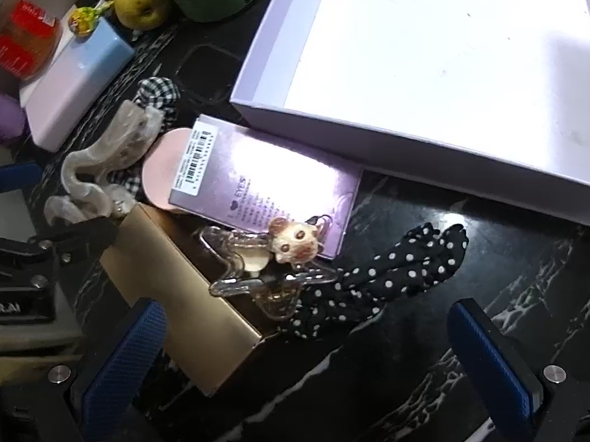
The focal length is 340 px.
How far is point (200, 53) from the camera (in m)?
0.228
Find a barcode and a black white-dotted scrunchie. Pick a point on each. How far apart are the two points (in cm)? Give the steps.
Barcode: at (201, 144), depth: about 16.7 cm
Black white-dotted scrunchie: at (426, 256), depth: about 14.9 cm
Gap across the image: about 12.2 cm
Depth gap = 16.7 - 14.9 = 1.8 cm
Total distance = sqrt(gap across the image^2 + depth gap^2) = sqrt(12.2^2 + 1.8^2) = 12.3 cm
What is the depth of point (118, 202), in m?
0.179
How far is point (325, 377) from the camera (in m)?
0.171
